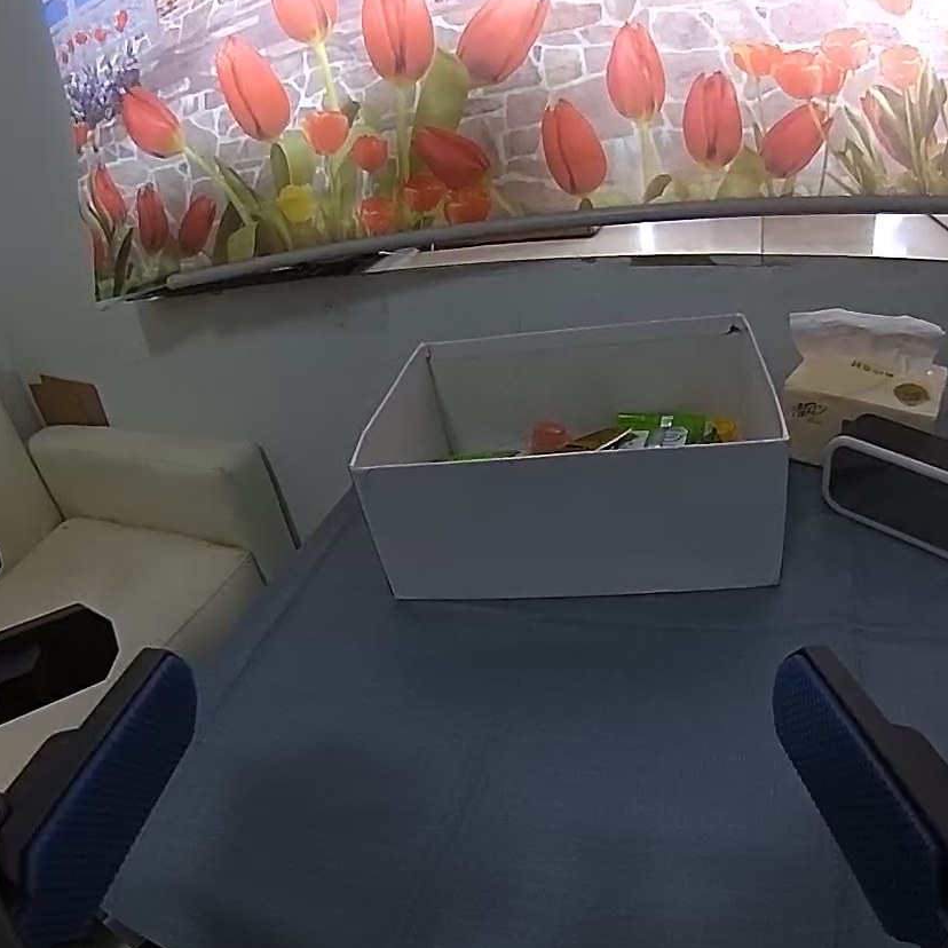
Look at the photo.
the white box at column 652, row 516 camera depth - 44.0 centimetres
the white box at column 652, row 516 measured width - 27.9 centimetres
